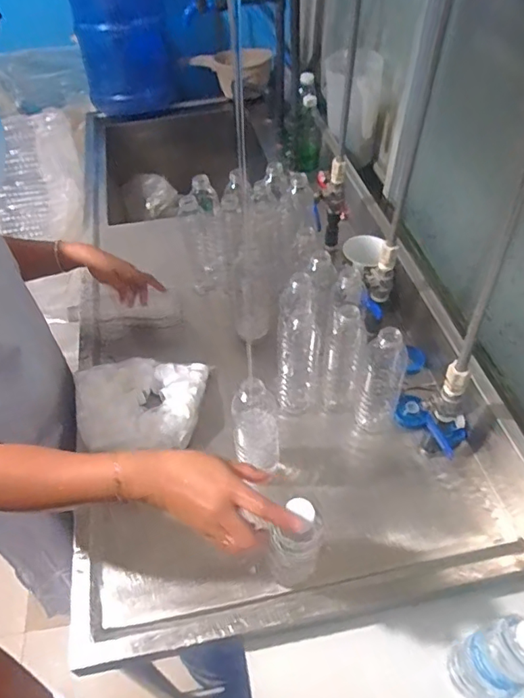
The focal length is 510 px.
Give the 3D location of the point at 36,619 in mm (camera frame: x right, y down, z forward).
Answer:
(-649, 780, 1450)

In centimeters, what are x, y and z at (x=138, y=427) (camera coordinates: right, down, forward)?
(-18.8, 11.9, 77.0)

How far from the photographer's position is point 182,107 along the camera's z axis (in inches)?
56.79

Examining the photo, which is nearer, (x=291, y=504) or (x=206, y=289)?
(x=291, y=504)

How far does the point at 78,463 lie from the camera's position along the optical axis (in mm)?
543

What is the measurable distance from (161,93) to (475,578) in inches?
53.69

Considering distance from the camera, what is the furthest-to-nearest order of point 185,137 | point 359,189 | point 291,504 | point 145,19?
1. point 185,137
2. point 145,19
3. point 359,189
4. point 291,504

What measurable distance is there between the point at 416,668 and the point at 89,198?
1.100 m

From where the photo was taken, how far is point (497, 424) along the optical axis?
2.418 feet

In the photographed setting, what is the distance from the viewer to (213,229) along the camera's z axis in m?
1.017

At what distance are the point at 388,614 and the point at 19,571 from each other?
2.612ft

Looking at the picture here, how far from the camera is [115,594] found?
2.193 ft

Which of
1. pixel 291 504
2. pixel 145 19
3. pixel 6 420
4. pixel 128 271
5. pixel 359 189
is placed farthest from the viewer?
pixel 145 19

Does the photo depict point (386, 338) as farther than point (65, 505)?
Yes

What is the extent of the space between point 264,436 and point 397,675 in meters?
0.338

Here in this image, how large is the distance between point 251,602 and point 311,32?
166.4cm

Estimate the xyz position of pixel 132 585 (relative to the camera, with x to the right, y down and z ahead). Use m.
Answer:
(-0.172, 0.314, 0.675)

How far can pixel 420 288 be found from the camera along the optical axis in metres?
0.893

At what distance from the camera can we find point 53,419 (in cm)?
82.7

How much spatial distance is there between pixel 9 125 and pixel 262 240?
83.7 cm

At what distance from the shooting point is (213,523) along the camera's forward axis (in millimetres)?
503

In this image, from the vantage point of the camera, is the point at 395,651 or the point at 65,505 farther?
the point at 395,651

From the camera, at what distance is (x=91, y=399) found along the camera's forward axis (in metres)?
0.776
